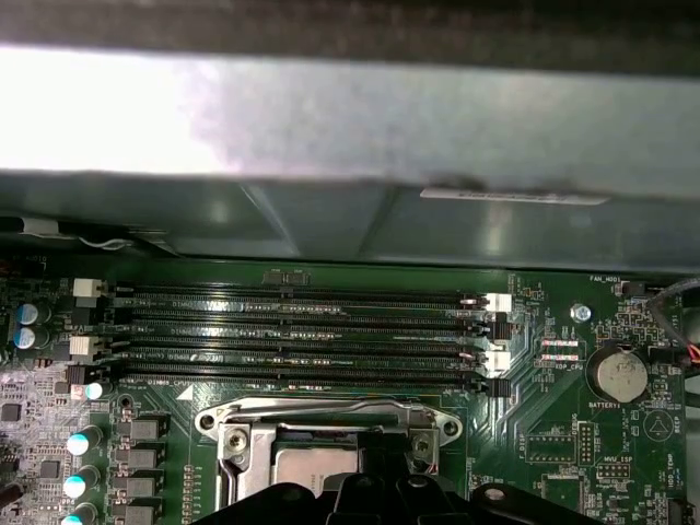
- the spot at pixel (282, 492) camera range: 3.9 in
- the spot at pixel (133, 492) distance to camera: 6.2 in
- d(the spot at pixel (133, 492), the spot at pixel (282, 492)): 3.6 in
